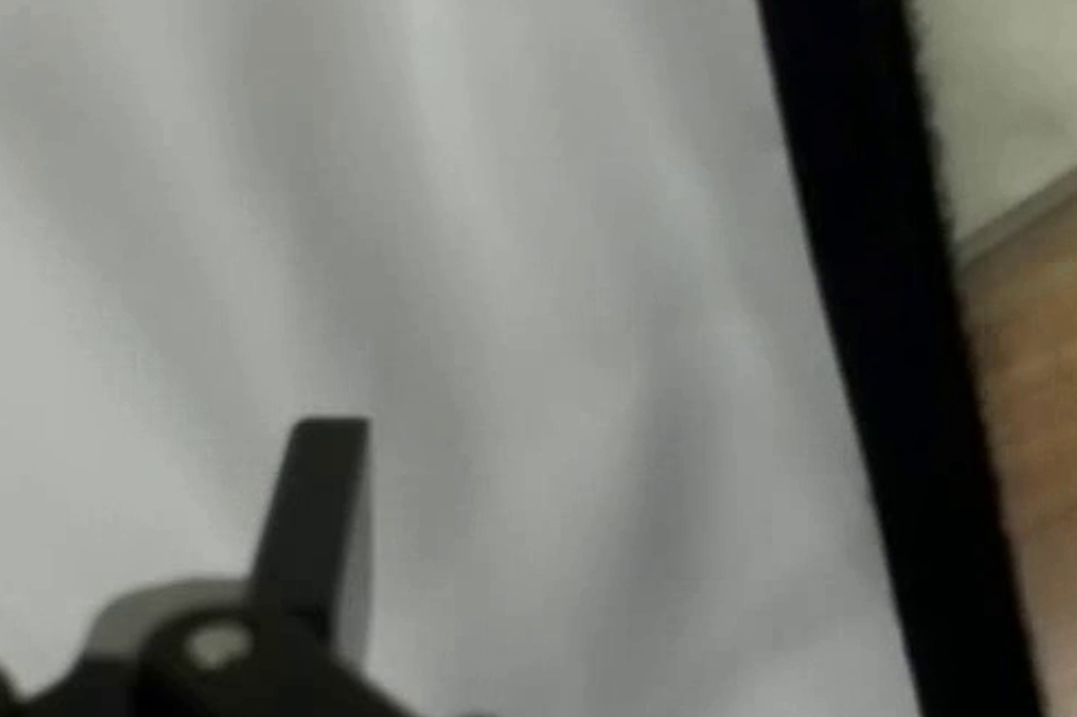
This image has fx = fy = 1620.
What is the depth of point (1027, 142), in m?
0.181
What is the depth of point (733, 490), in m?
0.197
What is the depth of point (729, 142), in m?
0.188
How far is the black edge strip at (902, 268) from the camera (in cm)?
17.9
